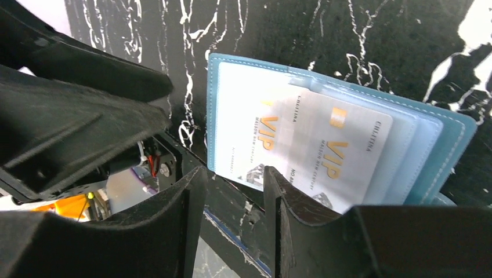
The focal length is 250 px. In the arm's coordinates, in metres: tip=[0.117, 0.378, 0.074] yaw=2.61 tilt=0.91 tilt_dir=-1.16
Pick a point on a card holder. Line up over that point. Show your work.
Card holder: at (431, 132)
Spot straight below the gripper: (278, 150)
Gap right in the image ≈ 0.082 m
Gap up in the image ≈ 0.033 m
Image right, in the arm's axes = (cos(yaw), sin(yaw)) = (cos(2.61), sin(2.61)) = (-0.862, 0.507)
Image up, in the arm's axes = (-sin(yaw), cos(yaw)) = (-0.507, -0.862)
Move = gap right × image right + gap up × image up = 0.082 × (-0.862, 0.507) + 0.033 × (-0.507, -0.862) = (-0.087, 0.013) m
New position = tip + move = (0.117, 0.378) + (-0.087, 0.013) = (0.030, 0.391) m
Length of the move = √((-0.087)² + 0.013²) = 0.088 m
Lined up already (within 0.02 m)? 0.088 ≥ 0.02, so no
